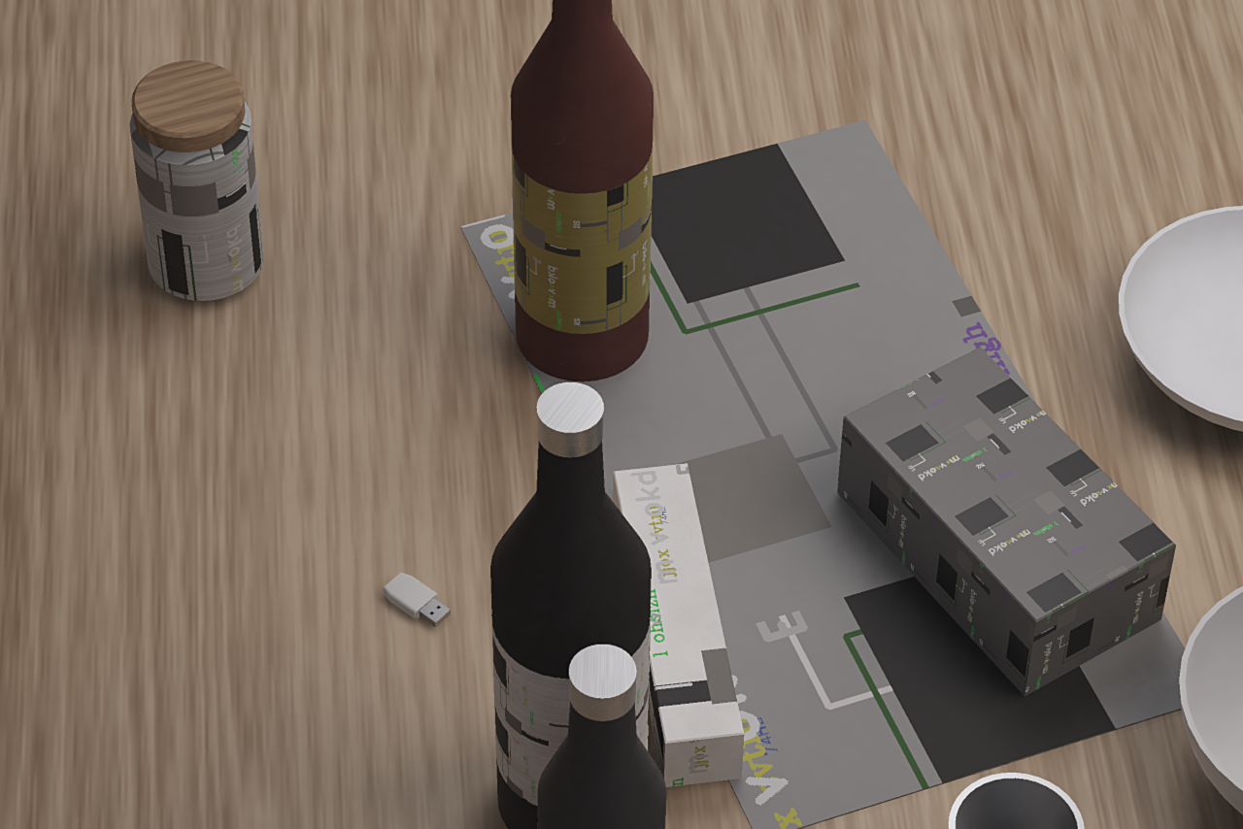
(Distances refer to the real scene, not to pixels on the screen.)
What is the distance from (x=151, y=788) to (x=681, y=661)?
279 mm

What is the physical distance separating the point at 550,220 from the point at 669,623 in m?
0.23

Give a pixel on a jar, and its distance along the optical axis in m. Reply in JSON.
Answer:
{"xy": [196, 181], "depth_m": 1.963}

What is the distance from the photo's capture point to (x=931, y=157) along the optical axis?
2125 millimetres

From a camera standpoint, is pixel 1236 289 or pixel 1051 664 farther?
pixel 1236 289

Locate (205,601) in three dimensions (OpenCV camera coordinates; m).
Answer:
(-0.222, 0.100, 1.899)

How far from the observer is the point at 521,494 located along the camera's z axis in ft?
6.39

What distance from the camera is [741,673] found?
186.8cm

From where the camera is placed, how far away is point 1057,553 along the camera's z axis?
6.037 feet

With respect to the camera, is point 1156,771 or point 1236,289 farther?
point 1236,289

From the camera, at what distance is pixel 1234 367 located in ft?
6.59

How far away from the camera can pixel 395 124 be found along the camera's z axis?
214.0 centimetres

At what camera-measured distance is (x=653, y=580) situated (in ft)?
6.09

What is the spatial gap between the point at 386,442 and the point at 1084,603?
40.4cm

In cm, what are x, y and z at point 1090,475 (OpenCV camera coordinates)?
(24.7, 3.2, 187.5)

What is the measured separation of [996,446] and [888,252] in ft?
0.71

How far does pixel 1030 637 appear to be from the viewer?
5.983 feet

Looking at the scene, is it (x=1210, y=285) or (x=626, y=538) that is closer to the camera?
(x=626, y=538)

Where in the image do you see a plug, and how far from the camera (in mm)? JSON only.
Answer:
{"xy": [416, 599], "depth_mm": 1891}
